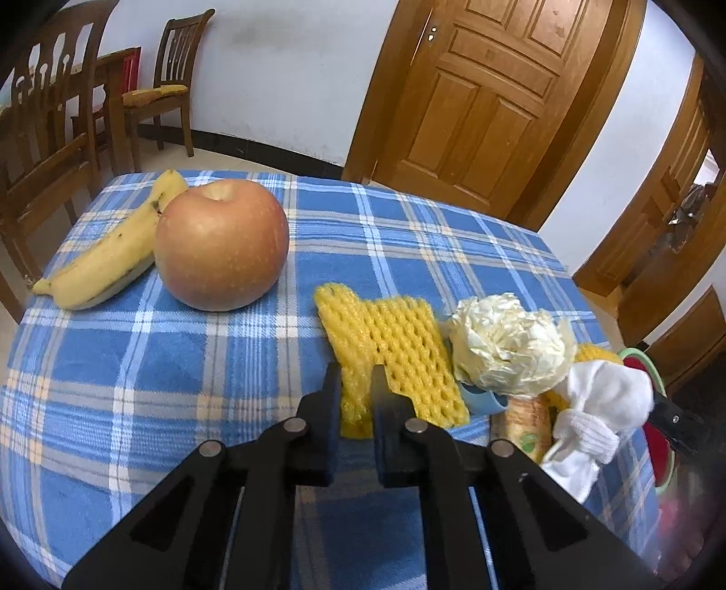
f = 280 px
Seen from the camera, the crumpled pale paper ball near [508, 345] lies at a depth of 11.0 centimetres.
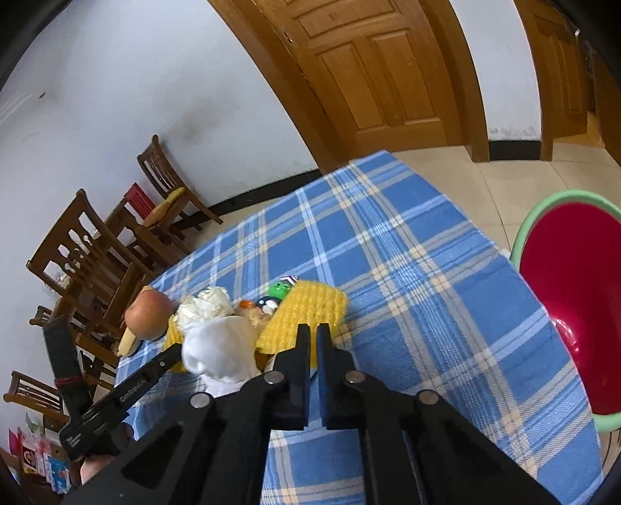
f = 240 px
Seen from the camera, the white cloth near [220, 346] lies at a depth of 12.4 centimetres.
